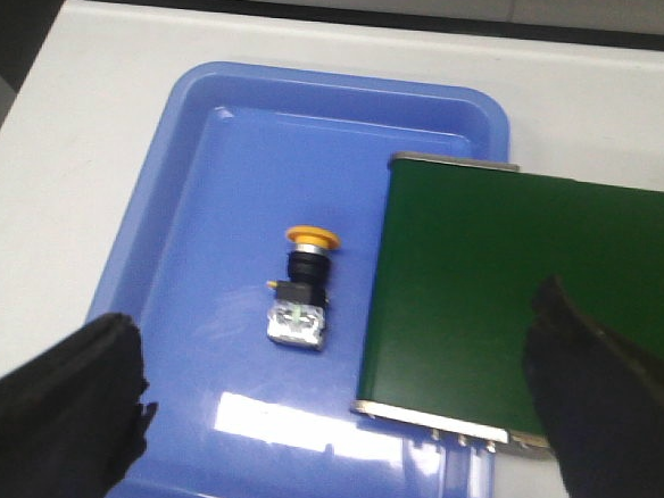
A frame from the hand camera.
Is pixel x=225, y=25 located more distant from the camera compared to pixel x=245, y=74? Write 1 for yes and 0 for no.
1
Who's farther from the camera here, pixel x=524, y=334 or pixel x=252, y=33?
Pixel x=252, y=33.
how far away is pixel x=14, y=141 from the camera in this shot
About 45.6cm.
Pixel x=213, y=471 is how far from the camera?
About 34.1cm.
